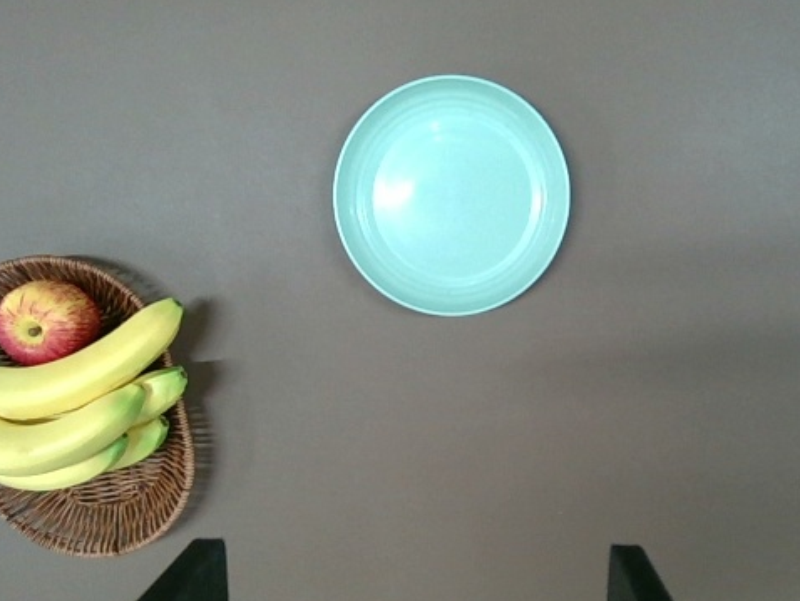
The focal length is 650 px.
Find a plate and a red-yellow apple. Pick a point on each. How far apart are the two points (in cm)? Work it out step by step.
Plate: at (452, 181), depth: about 56.0 cm
Red-yellow apple: at (47, 318), depth: about 52.0 cm
Gap in the image plane: about 34.8 cm
Depth gap = 56.0 - 52.0 = 4.0 cm
Total distance = sqrt(gap in the image plane^2 + depth gap^2) = sqrt(34.8^2 + 4.0^2) = 35.0 cm
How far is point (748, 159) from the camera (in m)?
0.560
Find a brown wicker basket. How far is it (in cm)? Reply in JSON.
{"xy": [107, 516], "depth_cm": 60.8}
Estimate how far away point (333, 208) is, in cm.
57.0
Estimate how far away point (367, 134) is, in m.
0.545
